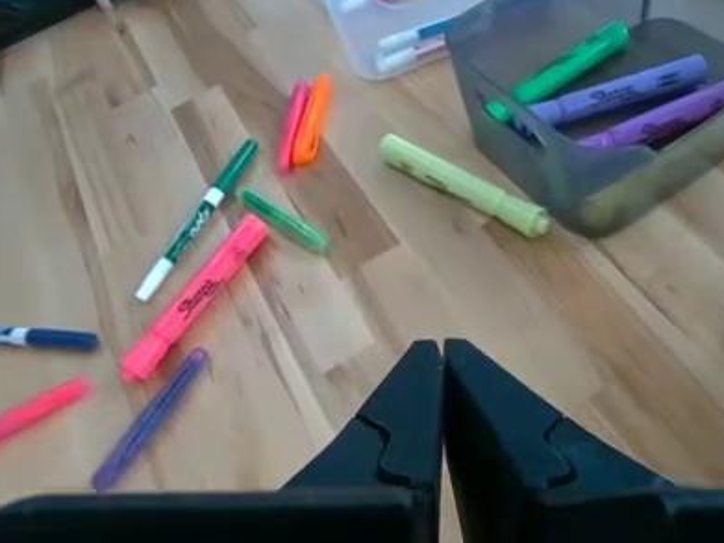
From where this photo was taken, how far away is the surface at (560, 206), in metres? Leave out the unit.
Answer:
0.330
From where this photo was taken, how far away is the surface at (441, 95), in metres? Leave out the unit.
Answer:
0.426
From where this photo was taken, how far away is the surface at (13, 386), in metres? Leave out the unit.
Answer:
0.376
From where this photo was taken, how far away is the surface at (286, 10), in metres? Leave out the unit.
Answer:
0.529
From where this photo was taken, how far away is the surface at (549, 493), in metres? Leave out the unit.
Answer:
0.056
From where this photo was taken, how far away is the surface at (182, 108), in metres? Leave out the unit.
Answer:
0.488
